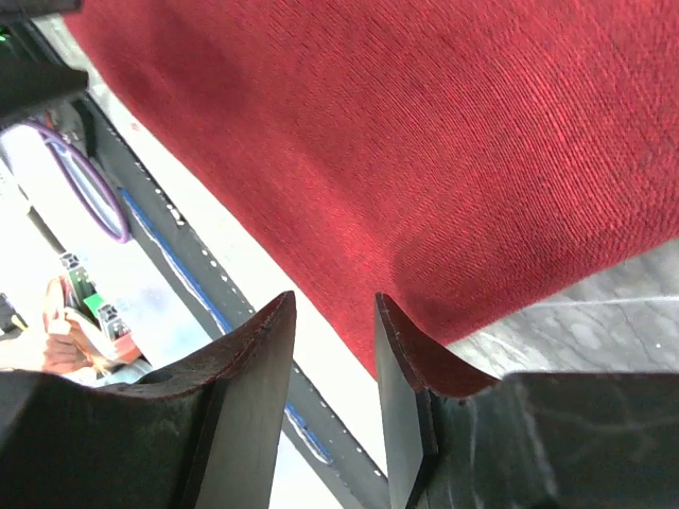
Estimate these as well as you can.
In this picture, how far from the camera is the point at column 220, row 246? 29.3 cm.
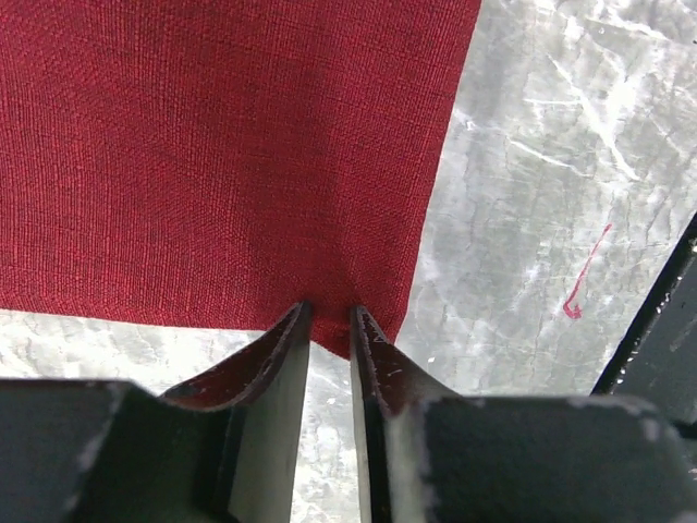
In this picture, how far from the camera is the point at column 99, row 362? 15.6 cm.
